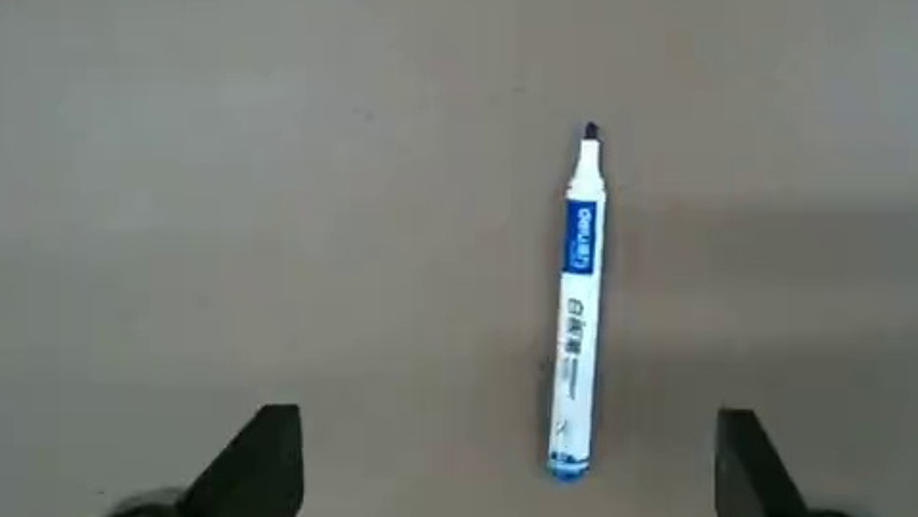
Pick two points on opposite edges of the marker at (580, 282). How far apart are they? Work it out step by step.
Physical size ≈ 13.7 cm
Edge pixels: (567, 481), (591, 124)
Size in pixels = √((591 - 567)² + (481 - 124)²) = 358 px
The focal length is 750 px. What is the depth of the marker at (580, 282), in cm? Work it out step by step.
Distance from the camera = focal length · physical size / size in pixels = 750 · 13.7 / 358 = 28.7 cm
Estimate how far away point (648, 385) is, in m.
0.29
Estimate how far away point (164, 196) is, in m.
0.29
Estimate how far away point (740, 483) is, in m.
0.12
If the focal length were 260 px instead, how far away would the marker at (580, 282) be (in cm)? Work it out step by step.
Distance from the camera = focal length · physical size / size in pixels = 260 · 13.7 / 358 = 9.9 cm
